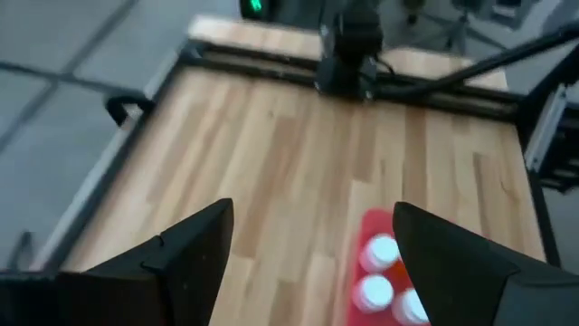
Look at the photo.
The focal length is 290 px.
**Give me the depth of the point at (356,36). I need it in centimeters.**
50.7 centimeters.

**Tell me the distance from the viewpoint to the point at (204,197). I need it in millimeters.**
498 millimeters.

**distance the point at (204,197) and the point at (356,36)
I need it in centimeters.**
38.1 centimeters.

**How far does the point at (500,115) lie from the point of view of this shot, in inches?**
23.7 inches.

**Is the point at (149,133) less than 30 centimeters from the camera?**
No.

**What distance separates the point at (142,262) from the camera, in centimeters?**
6.2 centimeters.

